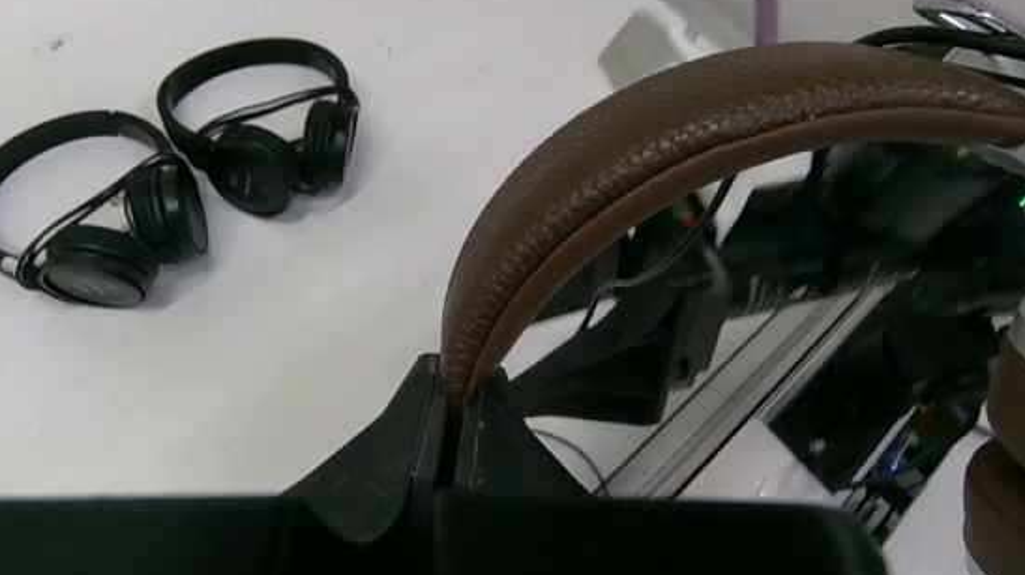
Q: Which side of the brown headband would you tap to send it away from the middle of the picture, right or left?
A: left
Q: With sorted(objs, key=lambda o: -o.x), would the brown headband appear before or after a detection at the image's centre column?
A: before
